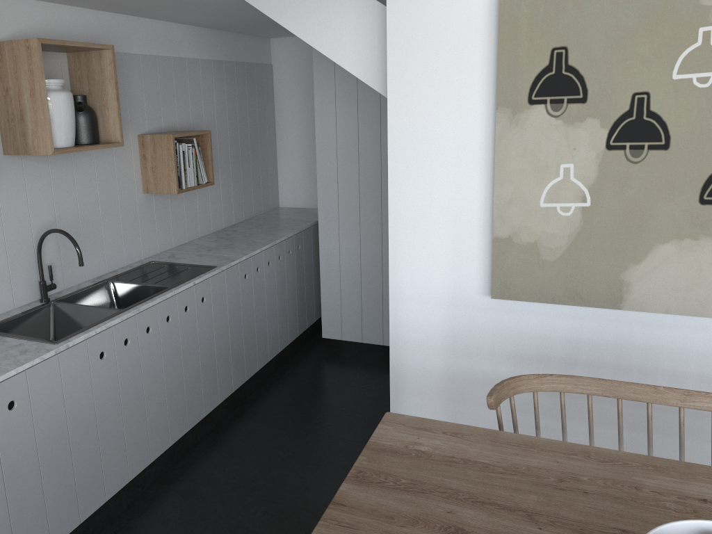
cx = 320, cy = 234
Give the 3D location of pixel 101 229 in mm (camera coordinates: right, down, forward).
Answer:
(-1194, -23, 3344)

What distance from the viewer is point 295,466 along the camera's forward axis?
3076 millimetres

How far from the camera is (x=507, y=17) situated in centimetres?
235

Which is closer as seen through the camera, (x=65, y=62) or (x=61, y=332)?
(x=61, y=332)

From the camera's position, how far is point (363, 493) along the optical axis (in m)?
1.43

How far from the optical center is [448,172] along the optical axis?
262 cm

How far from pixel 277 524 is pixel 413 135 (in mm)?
1779

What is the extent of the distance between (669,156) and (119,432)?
2.50m

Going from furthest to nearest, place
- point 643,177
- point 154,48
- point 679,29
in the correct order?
point 154,48, point 643,177, point 679,29

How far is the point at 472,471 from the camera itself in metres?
1.50

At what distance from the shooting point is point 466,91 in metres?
2.52

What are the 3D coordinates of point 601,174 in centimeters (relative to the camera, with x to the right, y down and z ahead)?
(107, -23, 234)

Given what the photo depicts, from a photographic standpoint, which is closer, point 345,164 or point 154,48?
point 154,48

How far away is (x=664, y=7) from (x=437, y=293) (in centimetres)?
140

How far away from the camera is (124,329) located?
2709mm

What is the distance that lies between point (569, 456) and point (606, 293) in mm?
1063

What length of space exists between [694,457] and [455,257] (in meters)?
1.24

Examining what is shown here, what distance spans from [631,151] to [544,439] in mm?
1212

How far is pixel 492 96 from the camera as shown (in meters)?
2.49

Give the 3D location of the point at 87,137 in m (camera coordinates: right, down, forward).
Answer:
(-1.12, -0.46, 2.94)

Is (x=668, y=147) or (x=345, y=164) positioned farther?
(x=345, y=164)

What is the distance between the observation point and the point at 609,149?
2312 mm

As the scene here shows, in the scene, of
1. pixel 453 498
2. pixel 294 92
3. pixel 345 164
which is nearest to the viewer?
pixel 453 498
